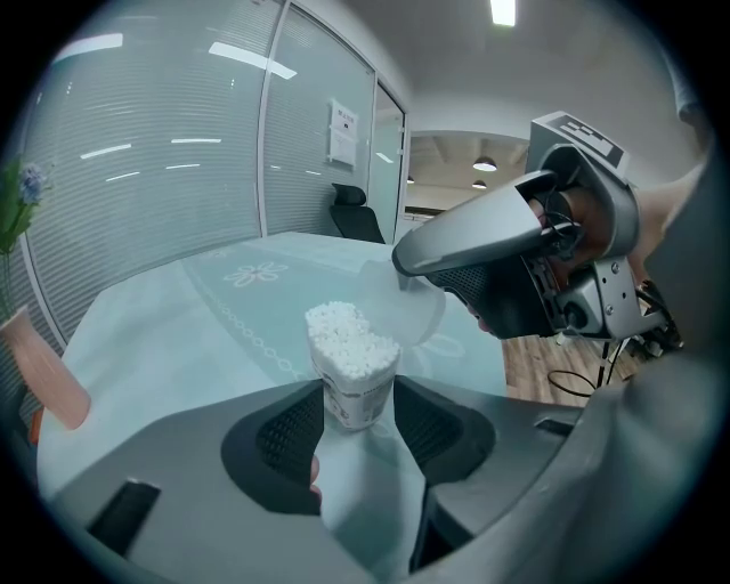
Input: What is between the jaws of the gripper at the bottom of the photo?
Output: It is holding a container packed with white cotton swabs.
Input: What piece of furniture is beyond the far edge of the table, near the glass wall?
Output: A black office chair
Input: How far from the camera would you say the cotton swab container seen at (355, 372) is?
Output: 9 cm
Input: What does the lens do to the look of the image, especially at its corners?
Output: Fisheye distortion with dark, rounded corners
